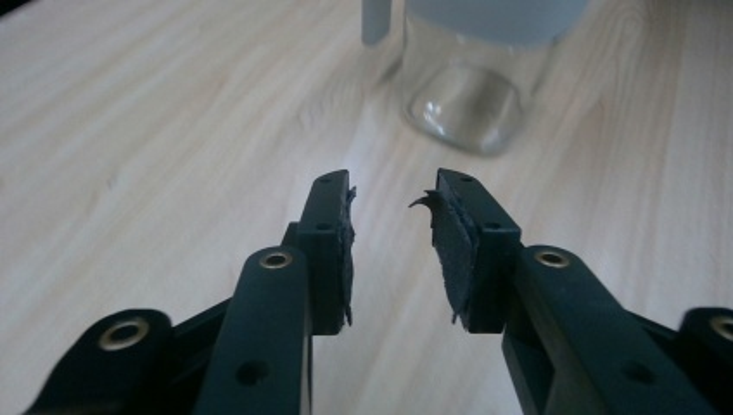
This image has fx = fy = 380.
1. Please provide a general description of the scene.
Two dark gripper fingers with worn, ragged pads extend into view above a light surface with a wood-grain pattern. Beyond them, near the top edge, stands a clear container with a pale grey-blue upper part, which is only partly in view.
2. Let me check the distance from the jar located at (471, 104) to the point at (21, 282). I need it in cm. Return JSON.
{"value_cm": 25.8}
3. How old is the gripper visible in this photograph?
The photograph cannot show its age.
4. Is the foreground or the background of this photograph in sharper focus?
The foreground is in sharper focus than the background.
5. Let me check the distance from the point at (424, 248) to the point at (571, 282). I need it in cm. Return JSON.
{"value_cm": 11.2}
